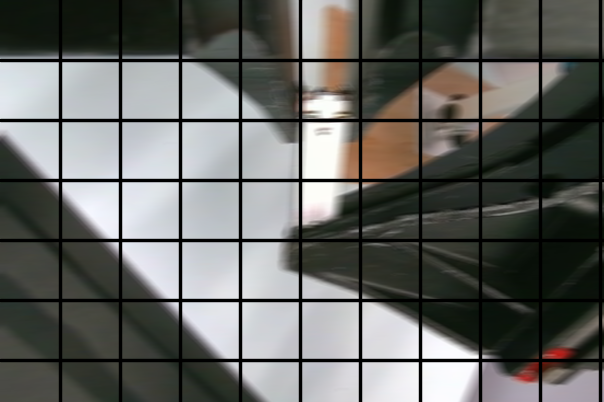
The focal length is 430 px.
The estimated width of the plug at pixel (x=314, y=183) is 1.3 centimeters.
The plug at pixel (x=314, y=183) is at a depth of 13.5 centimeters.
